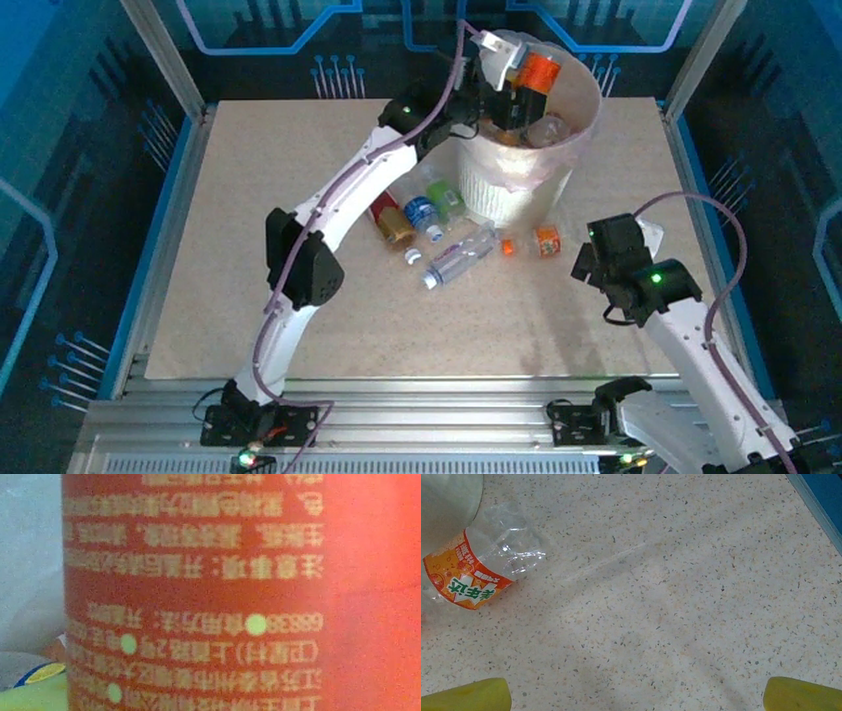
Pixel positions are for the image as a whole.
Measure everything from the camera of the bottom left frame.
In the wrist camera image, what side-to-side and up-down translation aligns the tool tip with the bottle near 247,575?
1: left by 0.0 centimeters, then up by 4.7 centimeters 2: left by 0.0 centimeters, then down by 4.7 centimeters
1
